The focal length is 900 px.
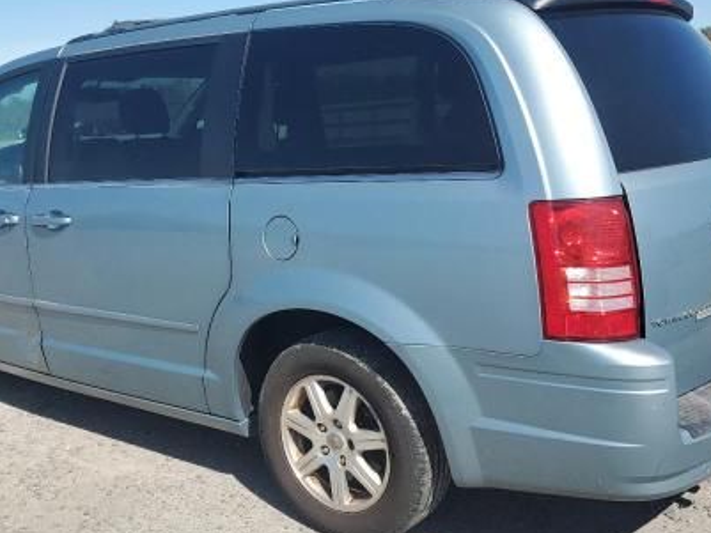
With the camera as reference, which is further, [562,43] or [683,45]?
[683,45]

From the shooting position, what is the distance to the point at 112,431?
15.1 ft

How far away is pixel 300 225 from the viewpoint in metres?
3.20

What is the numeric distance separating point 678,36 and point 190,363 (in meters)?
2.28

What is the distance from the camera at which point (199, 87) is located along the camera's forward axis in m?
3.66

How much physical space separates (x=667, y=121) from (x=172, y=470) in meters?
2.56

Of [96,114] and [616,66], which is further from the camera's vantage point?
[96,114]

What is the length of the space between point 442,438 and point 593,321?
661 millimetres

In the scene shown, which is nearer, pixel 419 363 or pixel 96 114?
pixel 419 363

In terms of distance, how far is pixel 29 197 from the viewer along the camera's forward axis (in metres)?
4.25

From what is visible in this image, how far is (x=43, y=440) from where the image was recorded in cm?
451

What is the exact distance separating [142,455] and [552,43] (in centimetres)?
268

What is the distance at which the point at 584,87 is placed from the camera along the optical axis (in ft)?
9.33

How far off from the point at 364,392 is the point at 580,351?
2.63ft

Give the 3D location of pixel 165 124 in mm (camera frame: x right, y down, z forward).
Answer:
(-804, -601, 3775)

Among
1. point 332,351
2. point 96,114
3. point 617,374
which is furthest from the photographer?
point 96,114

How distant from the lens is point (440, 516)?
358cm

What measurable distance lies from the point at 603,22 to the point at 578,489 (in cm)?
156

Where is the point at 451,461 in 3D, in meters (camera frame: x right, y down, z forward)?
(0.32, 0.65, 3.00)

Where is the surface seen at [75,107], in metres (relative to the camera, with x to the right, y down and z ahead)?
(-1.32, -0.75, 4.17)

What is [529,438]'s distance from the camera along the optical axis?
2.82 metres

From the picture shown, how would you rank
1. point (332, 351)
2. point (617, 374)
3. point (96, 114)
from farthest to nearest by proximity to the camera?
1. point (96, 114)
2. point (332, 351)
3. point (617, 374)

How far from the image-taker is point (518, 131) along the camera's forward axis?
9.05ft
